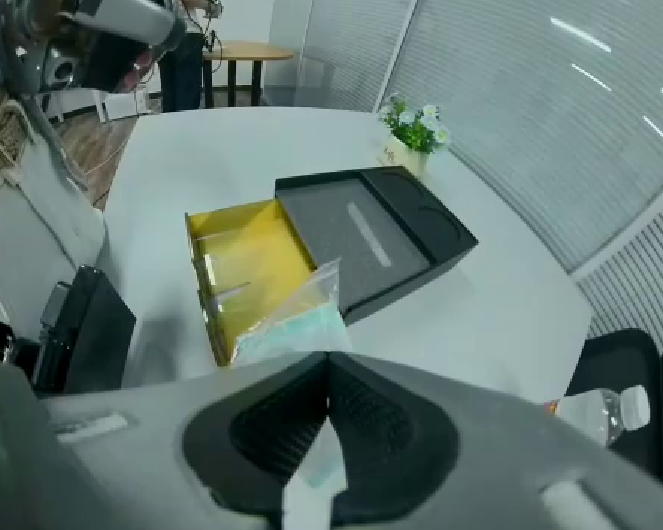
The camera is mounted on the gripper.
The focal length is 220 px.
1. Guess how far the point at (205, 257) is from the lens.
Estimated at 11.0in.
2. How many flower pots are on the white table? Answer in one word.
One
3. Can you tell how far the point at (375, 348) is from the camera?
Roughly 10.8in from the viewpoint.
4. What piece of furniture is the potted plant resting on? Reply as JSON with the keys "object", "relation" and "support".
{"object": "potted plant", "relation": "on", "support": "white table"}
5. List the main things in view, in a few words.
White table, open box, clear plastic bag, potted flowers, plastic bottle
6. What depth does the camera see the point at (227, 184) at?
14.6in, roughly.
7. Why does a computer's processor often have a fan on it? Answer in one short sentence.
The fan carries heat away so the processor doesn't overheat.
